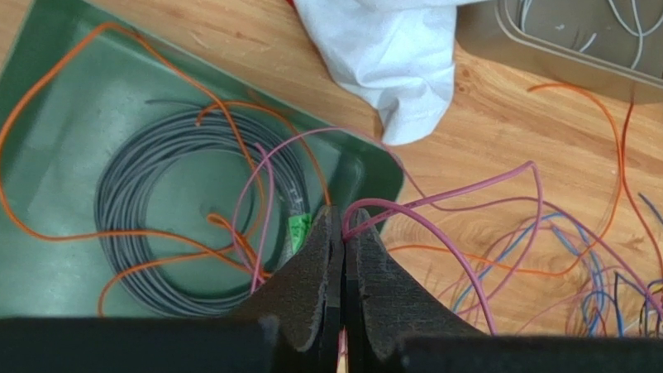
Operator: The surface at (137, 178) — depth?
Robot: Approximately 30.8cm.
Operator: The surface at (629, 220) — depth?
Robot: Approximately 41.0cm.
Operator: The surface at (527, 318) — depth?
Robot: Approximately 39.1cm.
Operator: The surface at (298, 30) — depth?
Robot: Approximately 32.7cm.
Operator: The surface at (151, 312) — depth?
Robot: Approximately 32.1cm.
